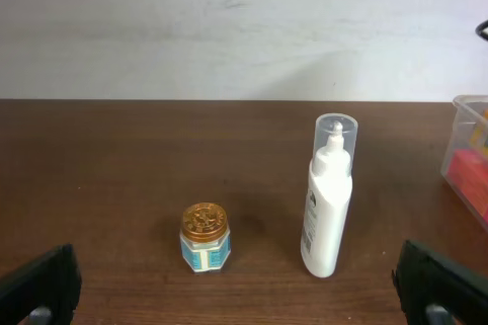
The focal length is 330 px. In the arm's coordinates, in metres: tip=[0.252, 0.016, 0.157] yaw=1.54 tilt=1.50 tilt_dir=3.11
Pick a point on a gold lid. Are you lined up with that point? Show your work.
Gold lid: at (205, 225)
Spot straight below the gripper: below the picture
Offset right in the picture ≈ -0.030 m
Offset up in the picture ≈ 0.136 m
Picture right, in the arm's axes = (cos(yaw), sin(yaw)) = (cos(1.54), sin(1.54)) = (0.031, 1.000)
Picture up, in the arm's axes = (-sin(yaw), cos(yaw)) = (-1.000, 0.031)
Move = offset right × picture right + offset up × picture up = -0.030 × (0.031, 1.000) + 0.136 × (-1.000, 0.031) = (-0.137, -0.026) m
Goal = tip + move = (0.252, 0.016) + (-0.137, -0.026) = (0.115, -0.010) m
Distance to move = √((-0.137)² + (-0.026)²) = 0.139 m
Lined up (within 0.02 m)? 0.139 ≥ 0.02, so no
